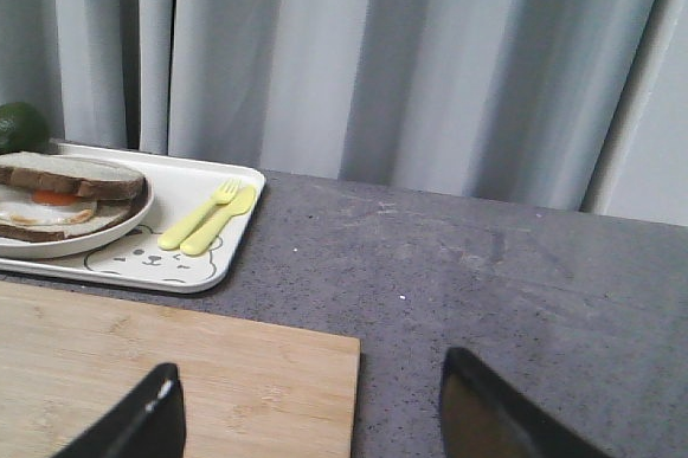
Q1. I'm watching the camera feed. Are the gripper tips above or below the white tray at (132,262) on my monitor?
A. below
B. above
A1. A. below

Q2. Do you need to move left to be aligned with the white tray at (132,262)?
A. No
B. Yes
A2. B. Yes

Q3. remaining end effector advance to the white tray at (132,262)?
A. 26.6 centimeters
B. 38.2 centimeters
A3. B. 38.2 centimeters

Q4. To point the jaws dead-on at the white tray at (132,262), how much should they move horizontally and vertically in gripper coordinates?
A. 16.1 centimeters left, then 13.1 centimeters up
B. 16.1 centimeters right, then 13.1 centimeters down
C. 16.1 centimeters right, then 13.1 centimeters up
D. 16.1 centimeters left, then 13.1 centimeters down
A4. D. 16.1 centimeters left, then 13.1 centimeters down

